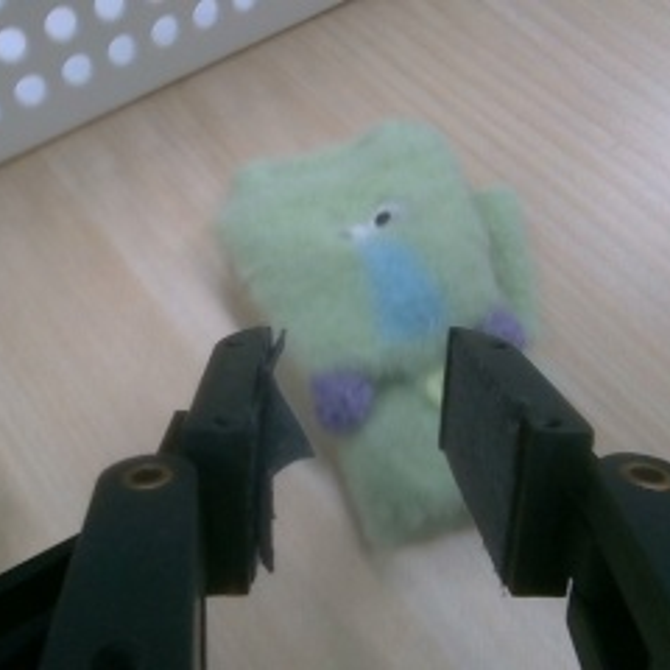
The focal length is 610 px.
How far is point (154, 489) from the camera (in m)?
0.066
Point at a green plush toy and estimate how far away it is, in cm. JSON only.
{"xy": [375, 252], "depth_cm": 14.6}
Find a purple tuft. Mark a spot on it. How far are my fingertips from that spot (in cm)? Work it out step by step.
Where the fingertips would meet: pixel (351, 370), depth ≈ 11.2 cm
Purple tuft: pixel (341, 389), depth ≈ 14.0 cm
Ahead = object depth - fingertip depth = 14.0 - 11.2 = 2.8 cm
Right of the fingertips ≈ 0.0 cm
Down from the fingertips ≈ 0.6 cm
Distance = √(ahead² + right² + down²) = √(2.8² + 0.0² + 0.6²) = 2.9 cm
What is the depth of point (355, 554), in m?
0.143
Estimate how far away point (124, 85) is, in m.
0.196
